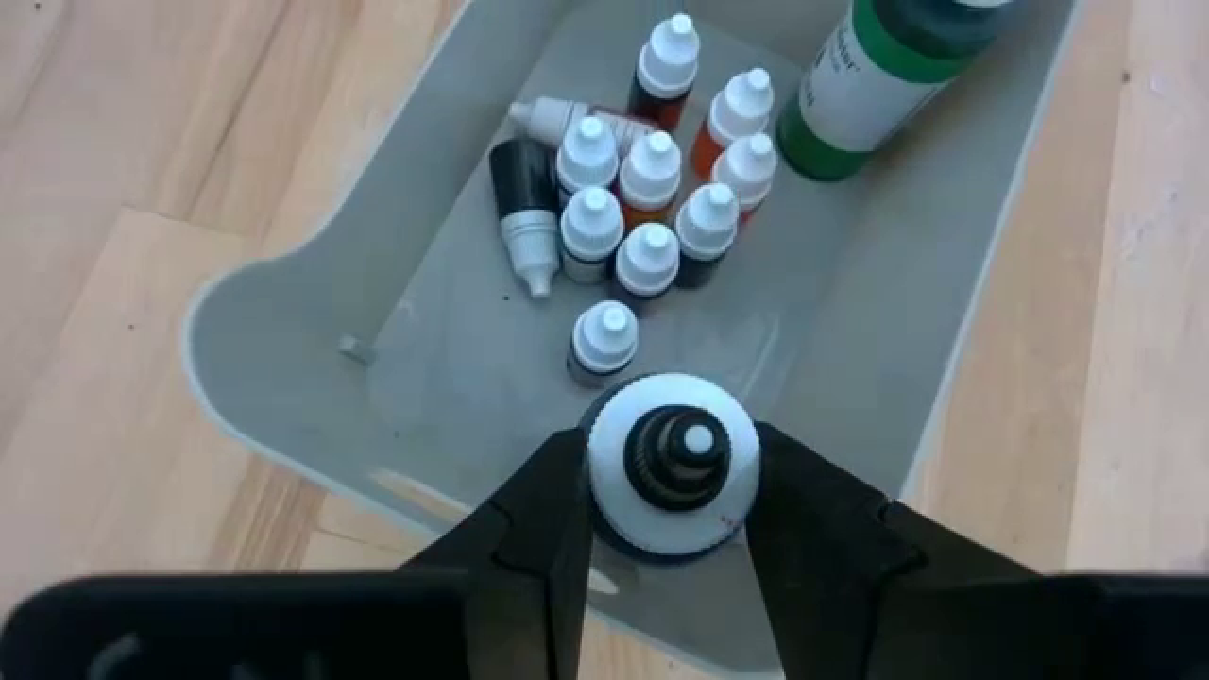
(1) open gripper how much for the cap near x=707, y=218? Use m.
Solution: 0.016 meters
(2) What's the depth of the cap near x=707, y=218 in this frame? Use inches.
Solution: 6.5 inches
